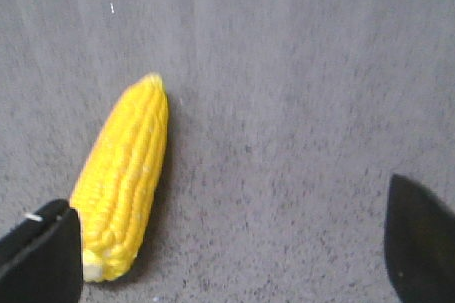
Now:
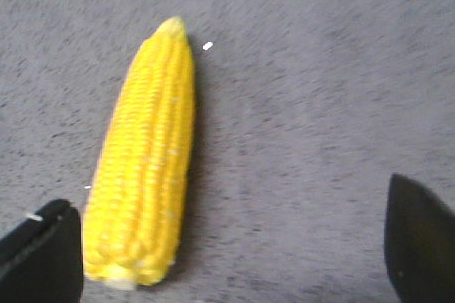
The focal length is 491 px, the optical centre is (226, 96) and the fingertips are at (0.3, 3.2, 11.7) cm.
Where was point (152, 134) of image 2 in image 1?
[130, 153]
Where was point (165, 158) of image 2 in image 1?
[139, 173]
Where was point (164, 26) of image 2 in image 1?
[147, 78]
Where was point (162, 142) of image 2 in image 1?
[137, 161]
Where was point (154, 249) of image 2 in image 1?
[122, 240]
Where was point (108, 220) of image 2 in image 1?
[86, 213]
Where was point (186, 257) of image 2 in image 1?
[146, 263]
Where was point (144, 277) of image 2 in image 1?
[110, 269]
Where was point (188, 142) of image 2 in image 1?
[159, 166]
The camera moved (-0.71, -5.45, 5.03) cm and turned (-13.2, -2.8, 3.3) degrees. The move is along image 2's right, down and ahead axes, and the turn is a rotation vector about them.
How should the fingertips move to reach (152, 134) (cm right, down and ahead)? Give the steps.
Match in image 1: (130, 153)
Lens distortion: small
With the camera's turn undone = (130, 153) rotated by (13.2, 2.8, -3.3) degrees = (155, 44)
Parallax in y = 44 - 134 = -90 px
Pixels from centre = 44 - 96 = -52 px
Depth = (focal length * move down - pixels from centre * move ahead) / parallax = (491 * (-5.45) - (-52) * 5.03) / (-90) = (-2675.95 - (-261.56)) / (-90) = -2414.39 / (-90) = 26.8 cm
Right of the camera = (x - centre x) * depth / focal length = (152 - 226) * 26.8 / 491 = -4.0 cm
Down from the camera = (y - centre y) * depth / focal length = (134 - 96) * 26.8 / 491 = 2.1 cm
Offset = (right, down, depth) - fingertips = (-4.0, 2.1, 26.8) - (0.3, 3.2, 11.7) = (-4.3, -1.1, 15.1) cm
If I closed now, would that point be between the fingertips? no
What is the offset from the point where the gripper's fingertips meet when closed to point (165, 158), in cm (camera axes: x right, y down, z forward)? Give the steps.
Match in image 1: (139, 173)
Lens distortion: small
With the camera's turn undone = (139, 173) rotated by (13.2, 2.8, -3.3) degrees = (166, 63)
Parallax in y = 63 - 158 = -95 px
Pixels from centre = 63 - 96 = -33 px
Depth = (focal length * move down - pixels from centre * move ahead) / parallax = (491 * (-5.45) - (-33) * 5.03) / (-95) = (-2675.95 - (-165.99)) / (-95) = -2509.96 / (-95) = 26.4 cm
Right of the camera = (x - centre x) * depth / focal length = (165 - 226) * 26.4 / 491 = -3.3 cm
Down from the camera = (y - centre y) * depth / focal length = (158 - 96) * 26.4 / 491 = 3.3 cm
Offset = (right, down, depth) - fingertips = (-3.3, 3.3, 26.4) - (0.3, 3.2, 11.7) = (-3.6, 0.1, 14.7) cm
If I closed now, would that point be between the fingertips? no
